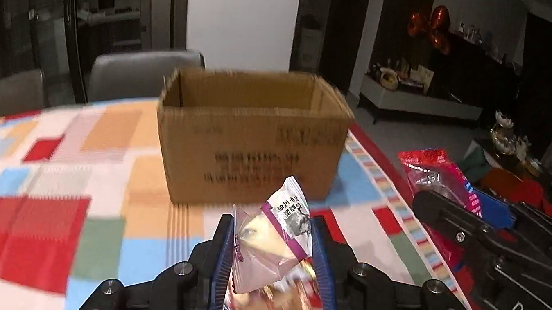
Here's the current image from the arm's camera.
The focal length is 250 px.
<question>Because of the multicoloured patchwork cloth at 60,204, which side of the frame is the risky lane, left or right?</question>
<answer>Left.</answer>
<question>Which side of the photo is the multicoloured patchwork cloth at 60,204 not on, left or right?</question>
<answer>Right.</answer>
